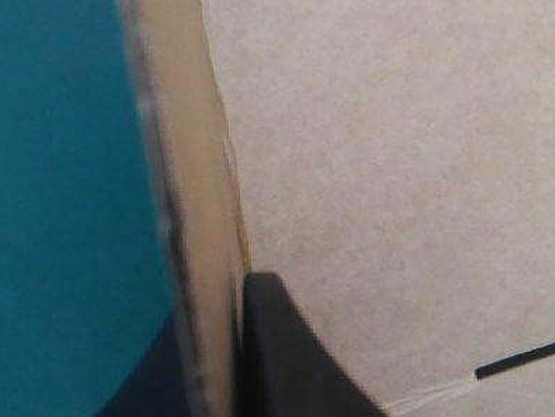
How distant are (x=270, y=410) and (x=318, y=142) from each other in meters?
0.16

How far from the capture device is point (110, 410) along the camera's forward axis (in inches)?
3.12

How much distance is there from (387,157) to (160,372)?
0.532 feet

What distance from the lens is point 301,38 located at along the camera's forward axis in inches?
8.94

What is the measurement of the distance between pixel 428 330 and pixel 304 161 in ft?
0.24

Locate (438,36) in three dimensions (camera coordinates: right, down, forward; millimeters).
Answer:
(51, -55, 224)

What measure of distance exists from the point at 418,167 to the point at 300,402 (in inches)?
6.51

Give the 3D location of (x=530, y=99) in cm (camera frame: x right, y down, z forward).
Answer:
(8.0, -3.5, 22.7)

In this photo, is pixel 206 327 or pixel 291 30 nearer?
pixel 206 327

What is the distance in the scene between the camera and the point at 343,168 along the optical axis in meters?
0.24

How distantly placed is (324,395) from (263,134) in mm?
162

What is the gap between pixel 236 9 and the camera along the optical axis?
0.23 metres

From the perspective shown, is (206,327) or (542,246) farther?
(542,246)

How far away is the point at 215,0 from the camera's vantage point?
22.6 cm

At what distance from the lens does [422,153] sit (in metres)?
0.23

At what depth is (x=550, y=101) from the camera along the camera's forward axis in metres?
0.23

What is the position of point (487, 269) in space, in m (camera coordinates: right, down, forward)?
(0.070, 0.020, 0.244)

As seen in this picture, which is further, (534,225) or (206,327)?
(534,225)

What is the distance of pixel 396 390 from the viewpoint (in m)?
0.26

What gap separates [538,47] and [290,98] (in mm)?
79

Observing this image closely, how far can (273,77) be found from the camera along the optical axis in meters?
0.23
